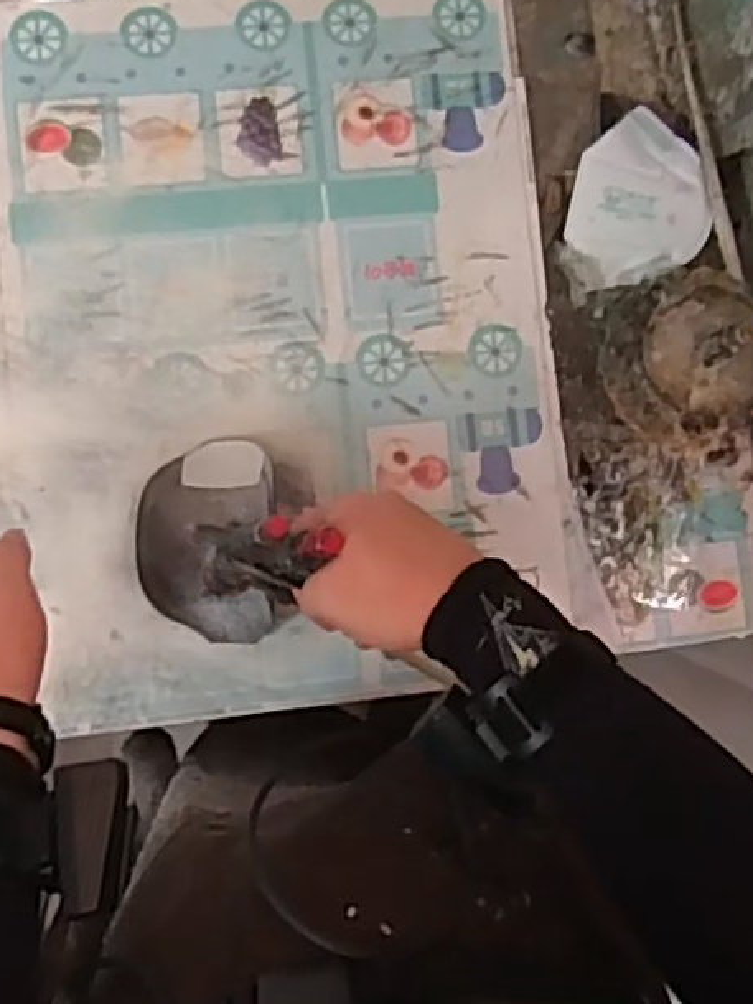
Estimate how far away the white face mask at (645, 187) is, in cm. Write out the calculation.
Edges: (637, 106), (636, 284)
Physical size ≈ 13.5 cm
Size in pixels = √((637 - 636)² + (284 - 106)²) = 178 px
Focal length ≈ 960 px
Depth = focal length · physical size / size in pixels = 960 · 13.5 / 178 = 72.8 cm
